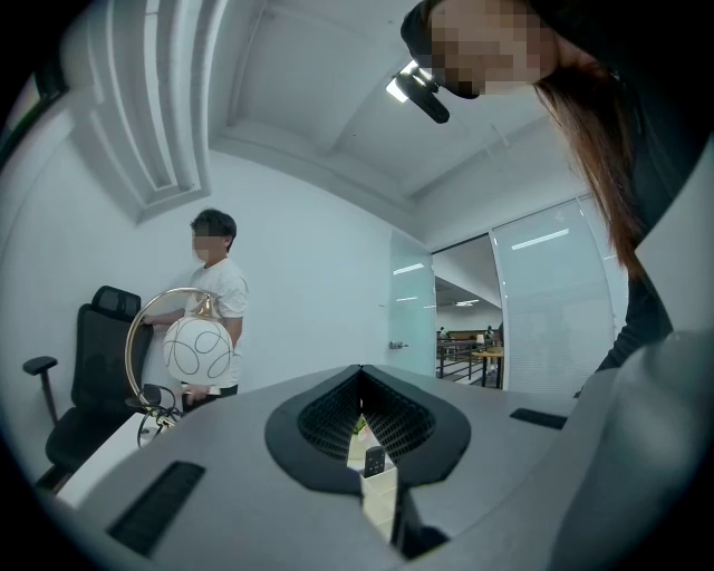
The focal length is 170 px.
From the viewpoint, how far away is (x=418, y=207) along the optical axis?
277.1 centimetres

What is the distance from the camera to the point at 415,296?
2.036 m

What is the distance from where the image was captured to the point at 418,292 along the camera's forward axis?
81.98 inches

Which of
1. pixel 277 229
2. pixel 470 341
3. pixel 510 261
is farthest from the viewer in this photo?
pixel 470 341

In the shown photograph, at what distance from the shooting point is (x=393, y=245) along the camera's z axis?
203.0cm

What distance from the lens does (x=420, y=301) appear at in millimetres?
2057

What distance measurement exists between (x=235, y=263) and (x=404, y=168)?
2658mm

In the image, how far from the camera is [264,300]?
114.0 centimetres

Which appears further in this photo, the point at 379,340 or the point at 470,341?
the point at 470,341

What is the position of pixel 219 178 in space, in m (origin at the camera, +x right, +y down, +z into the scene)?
(-1.224, -0.940, 1.081)

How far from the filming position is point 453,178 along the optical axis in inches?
89.46

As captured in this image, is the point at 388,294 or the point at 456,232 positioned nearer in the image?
the point at 388,294

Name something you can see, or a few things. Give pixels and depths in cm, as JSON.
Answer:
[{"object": "person", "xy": [212, 300], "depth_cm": 28.1}]

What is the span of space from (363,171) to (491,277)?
2.567 metres

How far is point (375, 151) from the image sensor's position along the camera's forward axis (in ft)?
6.661

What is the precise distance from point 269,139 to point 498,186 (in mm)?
2977

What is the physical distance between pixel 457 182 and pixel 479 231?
1.012 m

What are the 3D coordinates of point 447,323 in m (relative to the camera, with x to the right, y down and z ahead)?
(1.575, 0.679, 2.717)
